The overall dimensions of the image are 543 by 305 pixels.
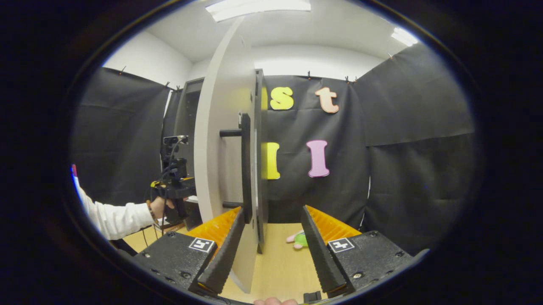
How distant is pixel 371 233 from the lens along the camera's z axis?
62 mm

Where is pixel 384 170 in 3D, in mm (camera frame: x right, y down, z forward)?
(757, 112, 677)

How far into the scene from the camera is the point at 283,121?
992 millimetres

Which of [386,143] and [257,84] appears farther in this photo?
[386,143]

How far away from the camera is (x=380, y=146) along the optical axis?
0.719 metres

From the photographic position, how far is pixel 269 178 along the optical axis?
0.942m

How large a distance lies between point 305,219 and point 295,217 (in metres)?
0.945

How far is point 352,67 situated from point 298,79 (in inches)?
25.48

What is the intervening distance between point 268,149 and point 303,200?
19.54 inches

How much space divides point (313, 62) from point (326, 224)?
1.480 m

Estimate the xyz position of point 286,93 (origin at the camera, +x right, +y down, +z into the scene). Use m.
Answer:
(0.121, -0.576, 1.004)

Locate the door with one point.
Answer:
(221,140)

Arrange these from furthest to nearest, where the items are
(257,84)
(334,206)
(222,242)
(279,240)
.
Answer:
(334,206) → (279,240) → (257,84) → (222,242)

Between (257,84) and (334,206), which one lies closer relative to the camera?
(257,84)

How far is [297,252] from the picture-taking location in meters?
0.515

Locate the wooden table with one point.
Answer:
(279, 262)

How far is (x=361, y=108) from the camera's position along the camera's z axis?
0.877 metres

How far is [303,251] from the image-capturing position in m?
0.515

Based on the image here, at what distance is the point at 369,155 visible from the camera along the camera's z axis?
2.762 feet
